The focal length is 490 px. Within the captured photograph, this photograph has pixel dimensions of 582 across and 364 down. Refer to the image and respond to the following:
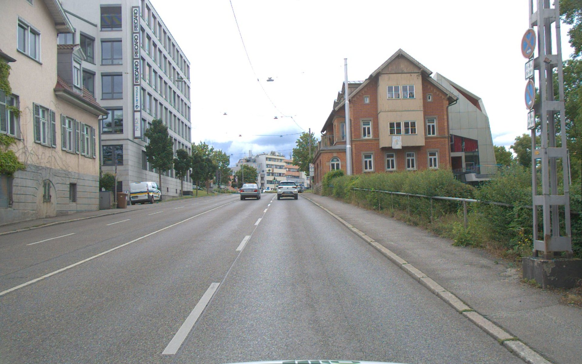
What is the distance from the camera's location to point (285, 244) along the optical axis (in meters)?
11.8

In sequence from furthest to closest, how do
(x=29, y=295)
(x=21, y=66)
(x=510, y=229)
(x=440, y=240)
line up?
(x=21, y=66) > (x=440, y=240) > (x=510, y=229) > (x=29, y=295)

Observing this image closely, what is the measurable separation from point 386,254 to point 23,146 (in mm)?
18615

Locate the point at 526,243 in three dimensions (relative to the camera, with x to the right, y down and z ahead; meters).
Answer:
(3.95, 1.06, 8.39)

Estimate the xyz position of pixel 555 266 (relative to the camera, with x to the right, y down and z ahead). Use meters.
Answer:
(3.29, 1.05, 6.19)

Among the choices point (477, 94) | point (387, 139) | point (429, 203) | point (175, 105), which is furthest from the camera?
point (175, 105)

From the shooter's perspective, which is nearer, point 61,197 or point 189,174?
point 61,197

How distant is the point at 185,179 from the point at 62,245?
218 feet

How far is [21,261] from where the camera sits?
1035cm

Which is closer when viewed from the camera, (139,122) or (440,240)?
(440,240)

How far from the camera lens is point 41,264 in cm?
984

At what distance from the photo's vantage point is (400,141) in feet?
162

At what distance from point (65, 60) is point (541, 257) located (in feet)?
89.8

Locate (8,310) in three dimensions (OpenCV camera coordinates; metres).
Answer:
(-3.57, 1.55, 6.06)

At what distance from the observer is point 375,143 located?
50769mm

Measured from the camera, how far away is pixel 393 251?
10.1 m

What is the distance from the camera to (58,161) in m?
25.1

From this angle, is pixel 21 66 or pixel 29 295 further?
pixel 21 66

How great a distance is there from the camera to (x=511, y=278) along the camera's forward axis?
701 cm

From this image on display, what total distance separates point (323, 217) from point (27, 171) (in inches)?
534

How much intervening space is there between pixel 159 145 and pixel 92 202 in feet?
79.9

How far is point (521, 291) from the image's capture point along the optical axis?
6.29m

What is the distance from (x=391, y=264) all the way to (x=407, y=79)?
4355cm
